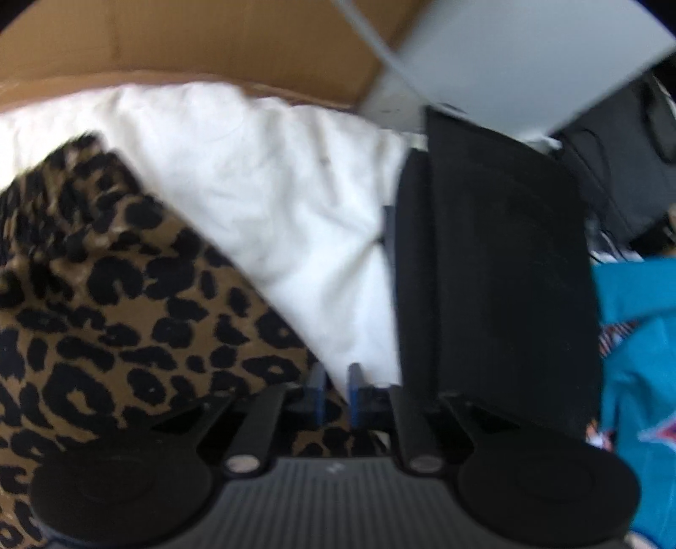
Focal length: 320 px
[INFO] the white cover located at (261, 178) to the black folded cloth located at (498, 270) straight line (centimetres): 17.0
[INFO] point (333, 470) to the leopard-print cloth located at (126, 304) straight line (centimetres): 12.9
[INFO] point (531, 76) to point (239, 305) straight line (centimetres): 30.6
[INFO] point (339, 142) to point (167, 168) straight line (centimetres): 12.4
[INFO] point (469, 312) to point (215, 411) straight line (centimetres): 16.0
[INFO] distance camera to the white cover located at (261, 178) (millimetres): 186
